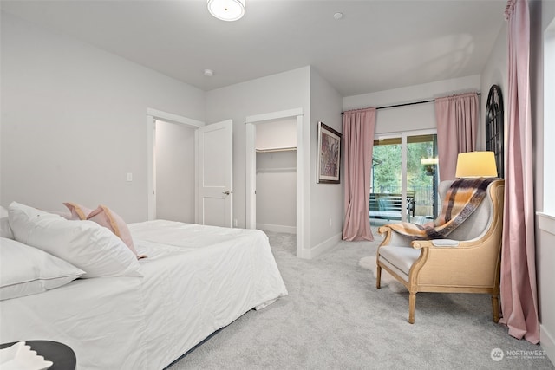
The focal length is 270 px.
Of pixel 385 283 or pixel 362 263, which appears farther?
pixel 362 263

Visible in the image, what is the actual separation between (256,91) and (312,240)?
7.79ft

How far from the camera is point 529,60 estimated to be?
5.97 feet

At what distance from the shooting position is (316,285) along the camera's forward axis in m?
2.68

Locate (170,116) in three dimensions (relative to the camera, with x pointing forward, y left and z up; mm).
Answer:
(3984, 1593, 1019)

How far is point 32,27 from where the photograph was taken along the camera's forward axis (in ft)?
8.60

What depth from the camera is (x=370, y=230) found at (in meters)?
4.73

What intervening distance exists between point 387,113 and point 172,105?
357cm

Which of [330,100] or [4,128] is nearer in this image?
[4,128]

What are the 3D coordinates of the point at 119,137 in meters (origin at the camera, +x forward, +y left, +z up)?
(3.34, 1.98, 0.60)

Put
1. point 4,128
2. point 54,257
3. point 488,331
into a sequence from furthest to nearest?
point 4,128
point 488,331
point 54,257

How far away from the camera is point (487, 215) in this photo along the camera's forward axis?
214 cm

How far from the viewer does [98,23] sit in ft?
8.77

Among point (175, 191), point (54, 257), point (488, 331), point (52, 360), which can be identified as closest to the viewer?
point (52, 360)

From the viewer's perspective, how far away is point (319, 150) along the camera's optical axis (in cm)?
392

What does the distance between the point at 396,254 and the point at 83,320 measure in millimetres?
2131

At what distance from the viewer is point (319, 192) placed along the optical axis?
157 inches

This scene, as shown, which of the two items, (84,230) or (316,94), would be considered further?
(316,94)

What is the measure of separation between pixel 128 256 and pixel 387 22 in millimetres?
3001

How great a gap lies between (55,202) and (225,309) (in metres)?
2.28

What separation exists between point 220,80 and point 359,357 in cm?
391

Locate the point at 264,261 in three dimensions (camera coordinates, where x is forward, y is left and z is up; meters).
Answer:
(2.18, 0.11, -0.62)

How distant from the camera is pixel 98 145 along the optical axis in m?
3.13
